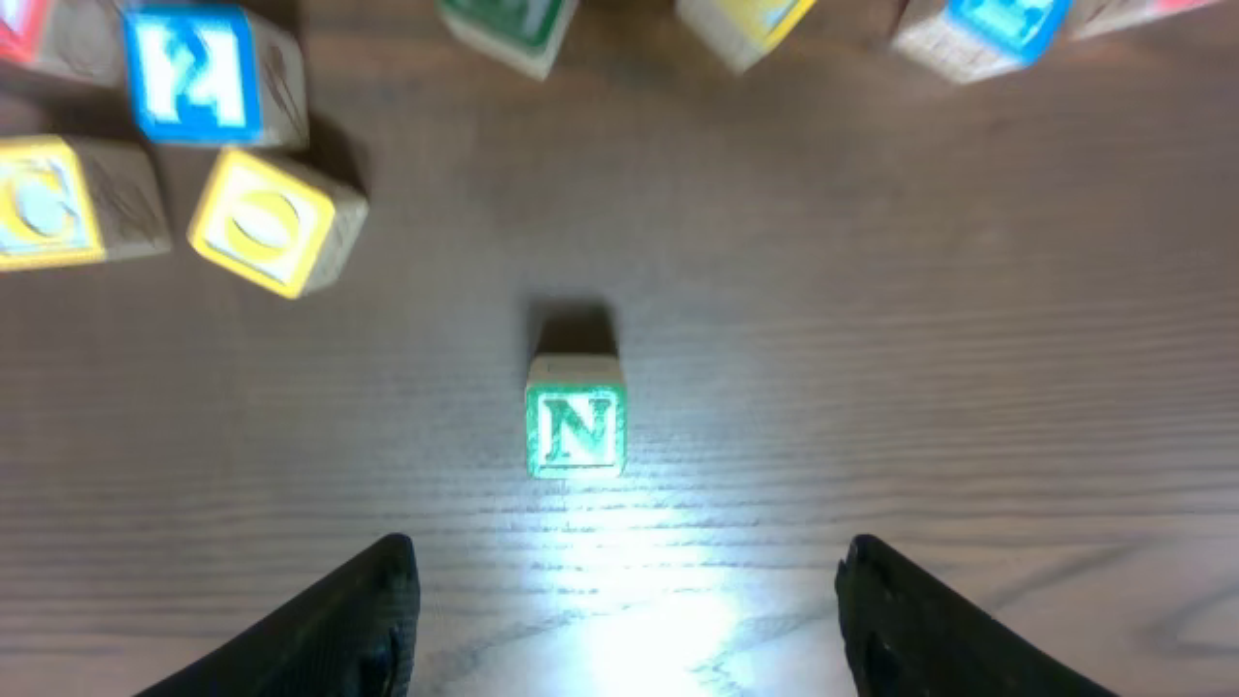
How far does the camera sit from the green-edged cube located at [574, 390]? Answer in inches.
7.2 inches

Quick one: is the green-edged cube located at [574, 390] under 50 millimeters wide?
yes

